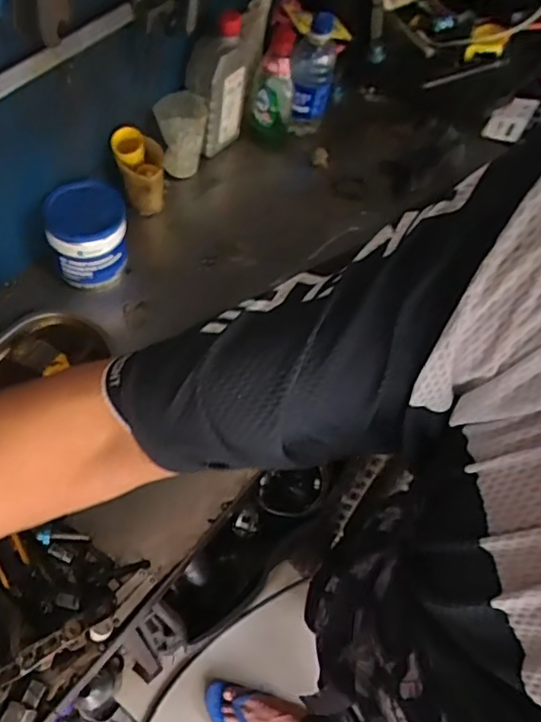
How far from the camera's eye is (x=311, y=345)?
0.27 m

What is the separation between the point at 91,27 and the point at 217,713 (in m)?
1.26

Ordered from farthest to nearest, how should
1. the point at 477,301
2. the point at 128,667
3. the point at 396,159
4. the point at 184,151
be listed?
1. the point at 128,667
2. the point at 396,159
3. the point at 184,151
4. the point at 477,301

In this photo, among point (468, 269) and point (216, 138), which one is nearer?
point (468, 269)

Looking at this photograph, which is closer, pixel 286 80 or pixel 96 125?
pixel 96 125

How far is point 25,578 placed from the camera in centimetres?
55.3

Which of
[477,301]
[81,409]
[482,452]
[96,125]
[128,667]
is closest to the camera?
[477,301]

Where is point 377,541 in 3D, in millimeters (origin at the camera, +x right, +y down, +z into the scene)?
(98, 179, 598)

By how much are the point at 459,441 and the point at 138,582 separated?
414mm

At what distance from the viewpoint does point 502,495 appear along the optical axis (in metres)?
0.26

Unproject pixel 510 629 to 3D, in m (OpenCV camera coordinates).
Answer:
(0.095, 0.111, 0.257)

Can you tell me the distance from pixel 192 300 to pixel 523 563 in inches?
24.18

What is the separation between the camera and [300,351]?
10.71 inches

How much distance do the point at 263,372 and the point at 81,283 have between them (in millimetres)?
556

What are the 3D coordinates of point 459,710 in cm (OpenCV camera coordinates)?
(9.4, 18.3, 31.8)

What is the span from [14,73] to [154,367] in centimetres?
45.1

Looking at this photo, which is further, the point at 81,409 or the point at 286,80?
the point at 286,80

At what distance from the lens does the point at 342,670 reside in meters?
0.53

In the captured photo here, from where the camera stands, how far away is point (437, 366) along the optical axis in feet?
0.83

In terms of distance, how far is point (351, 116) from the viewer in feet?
3.28

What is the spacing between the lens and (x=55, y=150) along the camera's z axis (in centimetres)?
71.3

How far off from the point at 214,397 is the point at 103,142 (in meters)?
0.61

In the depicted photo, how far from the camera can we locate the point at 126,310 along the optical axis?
2.542 feet
